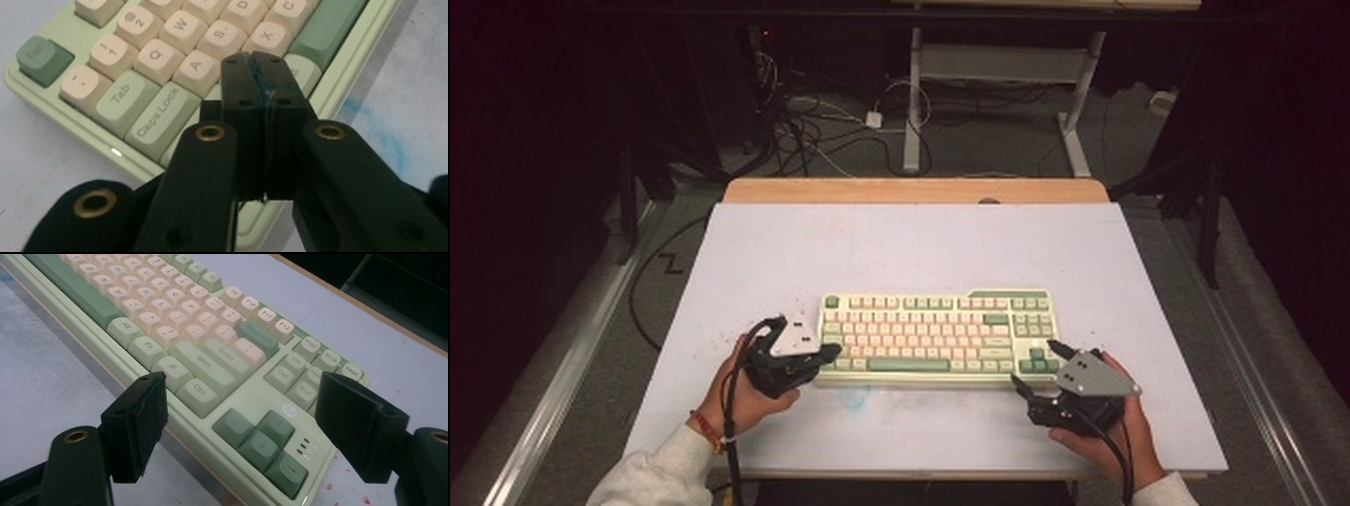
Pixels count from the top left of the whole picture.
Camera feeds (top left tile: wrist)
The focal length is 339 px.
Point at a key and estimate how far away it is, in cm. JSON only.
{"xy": [197, 66], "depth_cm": 14.6}
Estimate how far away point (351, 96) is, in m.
0.16
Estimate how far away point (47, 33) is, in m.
0.17
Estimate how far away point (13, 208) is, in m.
0.16
